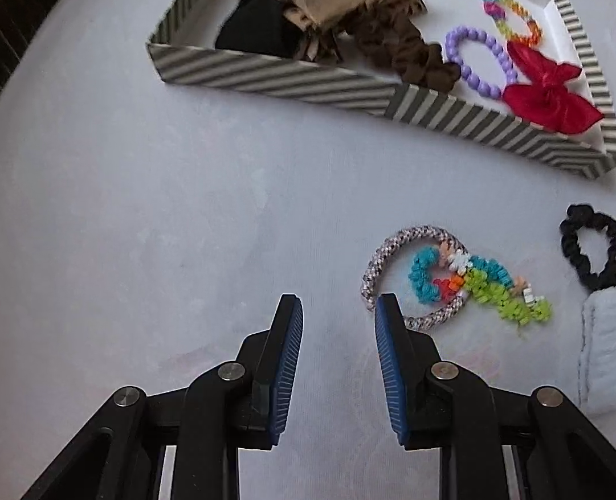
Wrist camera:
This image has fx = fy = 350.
Q: Distance between the spot at (371, 360) and the spot at (613, 67) please
Measure in centimetres. A rough figure will do. Spell it out.
A: forty-two centimetres
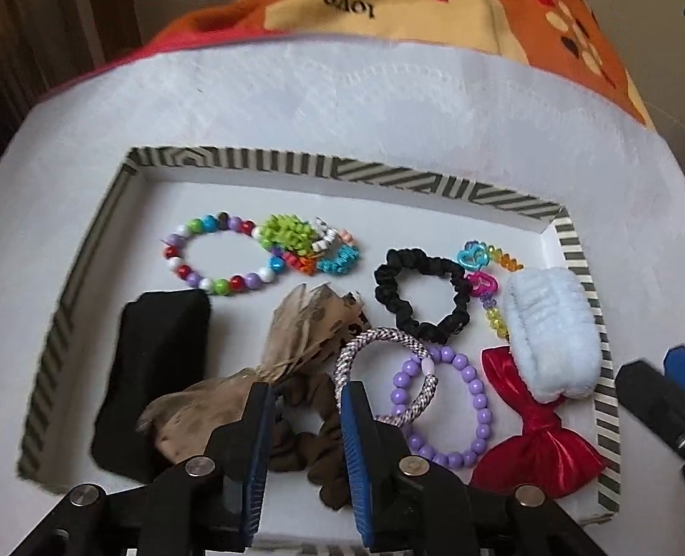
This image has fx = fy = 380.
Q: Distance between the spot at (78, 130) and the spot at (430, 267) please
Measure in centimetres. A rough figure will do. Spell it out.
A: thirty-one centimetres
